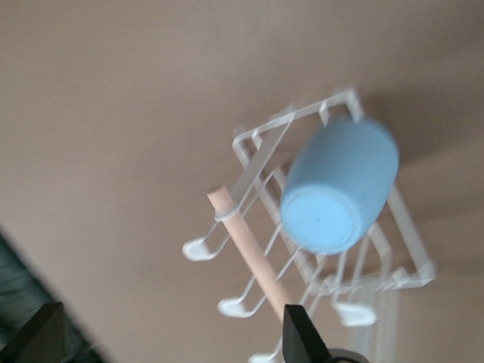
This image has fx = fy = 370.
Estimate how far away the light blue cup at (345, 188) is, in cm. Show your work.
Real size ≈ 6.4 cm
Endpoints: (295, 160), (381, 208)
Size in the image = √((381 - 295)² + (208 - 160)²) = 98 px
Depth = focal length × real size / size in the image = 370 × 6.4 / 98 = 24.2 cm
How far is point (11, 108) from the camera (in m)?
0.563
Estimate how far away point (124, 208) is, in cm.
56.9
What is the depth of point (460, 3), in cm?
27.2
